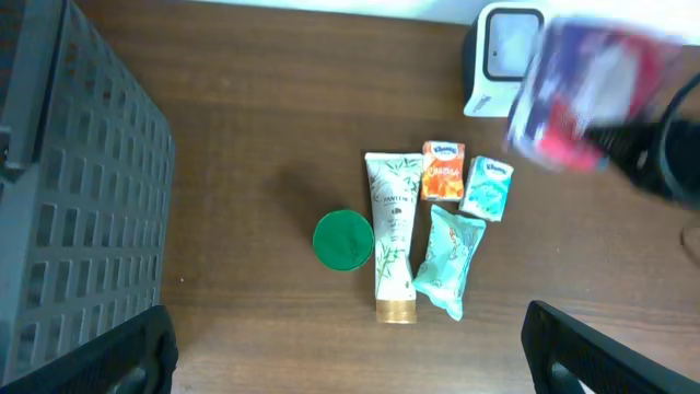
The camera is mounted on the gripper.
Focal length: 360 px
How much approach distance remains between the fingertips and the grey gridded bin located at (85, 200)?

Something like 6.6 in.

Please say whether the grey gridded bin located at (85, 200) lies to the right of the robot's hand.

no

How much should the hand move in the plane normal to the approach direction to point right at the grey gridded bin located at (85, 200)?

Go 7.9 in to the left and 1.9 in down.

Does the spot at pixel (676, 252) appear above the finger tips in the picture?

Yes.

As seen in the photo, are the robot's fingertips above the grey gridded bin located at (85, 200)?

No.

